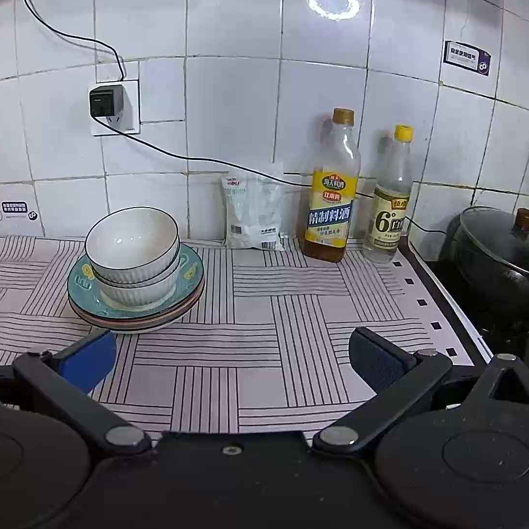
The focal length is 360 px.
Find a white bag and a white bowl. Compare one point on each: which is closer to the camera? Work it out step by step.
White bag: pixel (254, 199), depth ≈ 61.4 cm
White bowl: pixel (132, 243), depth ≈ 48.5 cm
Depths: 48.5 < 61.4
Answer: white bowl
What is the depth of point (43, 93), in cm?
53.8
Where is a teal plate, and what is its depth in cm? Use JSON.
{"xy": [80, 285], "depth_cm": 50.4}
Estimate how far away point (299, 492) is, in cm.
4.4
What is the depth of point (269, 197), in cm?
61.5
